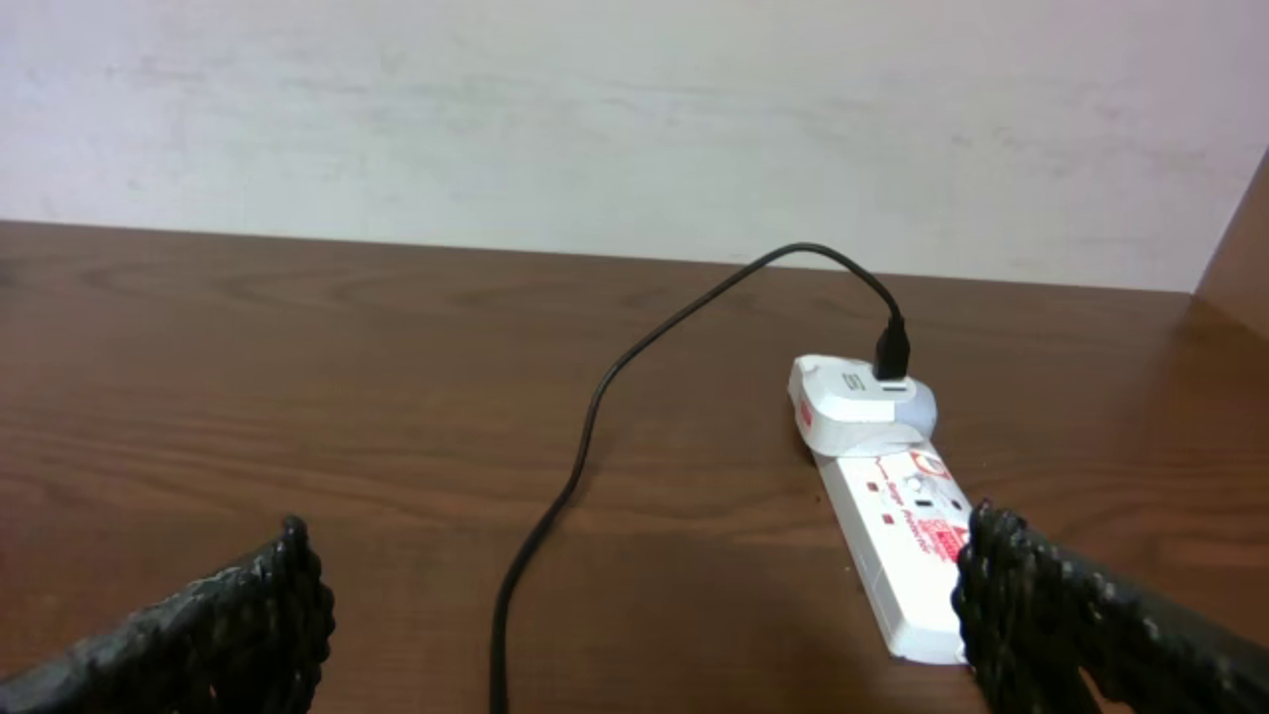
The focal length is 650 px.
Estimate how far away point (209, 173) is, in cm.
58.3
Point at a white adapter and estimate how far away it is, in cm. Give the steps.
Location: (865, 417)
Opposite edges: (848, 360), (949, 663)
Apparent size = sqrt((949 - 848)^2 + (663 - 360)^2) = 319 px
Physical size: about 15.3 cm
Depth = focal length * physical size / apparent size = 650 * 15.3 / 319 = 31.2 cm
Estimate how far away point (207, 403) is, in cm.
38.8
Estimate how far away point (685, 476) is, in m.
0.355
